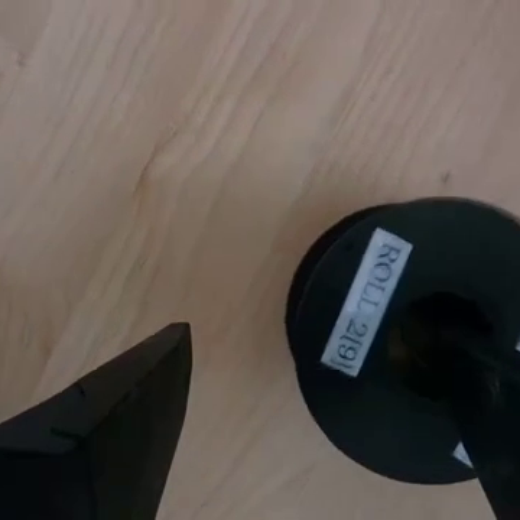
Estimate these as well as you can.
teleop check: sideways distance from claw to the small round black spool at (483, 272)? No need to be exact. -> For the small round black spool at (483, 272): 0.04 metres right.
